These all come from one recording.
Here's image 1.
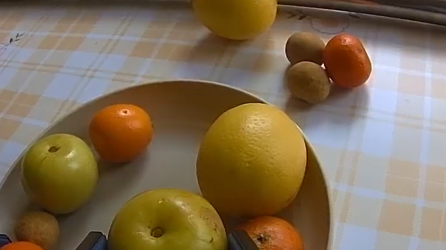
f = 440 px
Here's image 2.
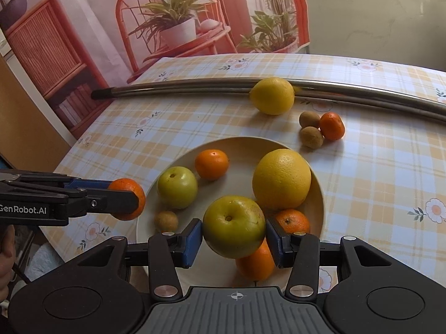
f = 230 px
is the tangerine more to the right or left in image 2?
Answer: right
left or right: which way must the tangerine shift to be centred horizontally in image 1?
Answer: right
